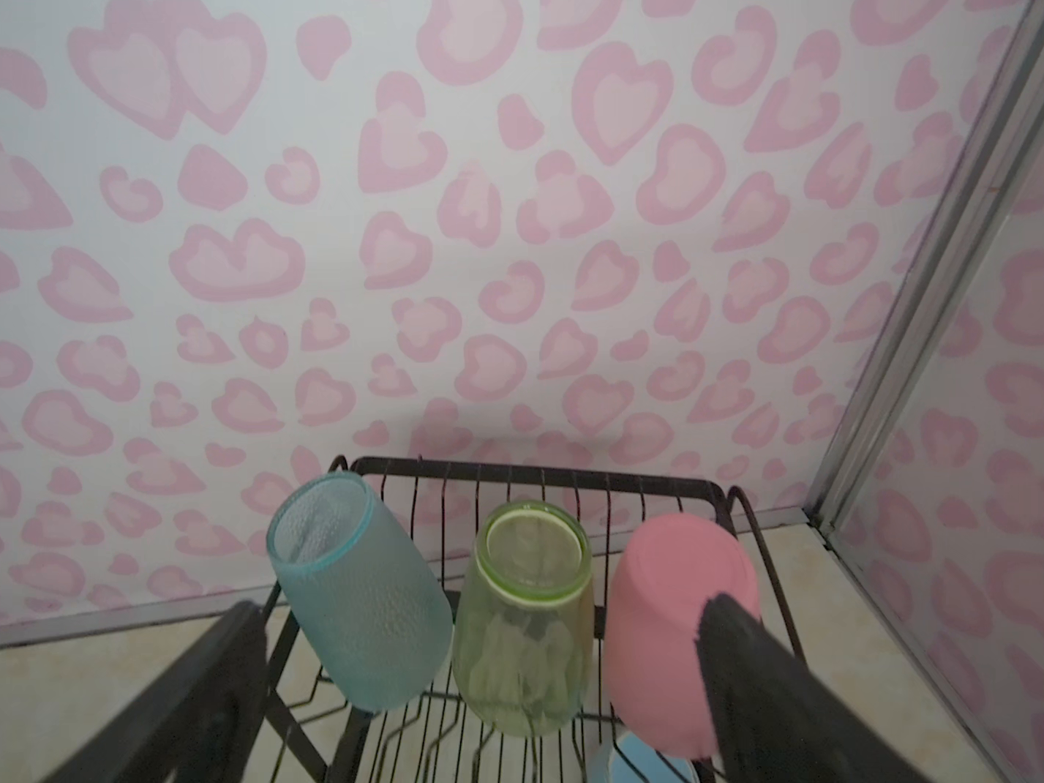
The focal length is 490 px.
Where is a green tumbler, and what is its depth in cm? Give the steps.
Pixel: (522, 639)
Opposite edges: (457, 612), (593, 624)
Span in the image = sqrt((593 - 457)^2 + (624 - 612)^2) = 137 px
True span: about 7.2 cm
Distance = focal length * true span / span in the image = 490 * 7.2 / 137 = 25.8 cm
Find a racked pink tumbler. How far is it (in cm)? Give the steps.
Pixel: (682, 562)
Opposite edges: (641, 739), (710, 521)
Span in the image = sqrt((710 - 641)^2 + (739 - 521)^2) = 229 px
True span: about 10.9 cm
Distance = focal length * true span / span in the image = 490 * 10.9 / 229 = 23.3 cm
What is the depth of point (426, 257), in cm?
40.5
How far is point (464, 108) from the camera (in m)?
0.35
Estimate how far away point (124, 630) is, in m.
0.55
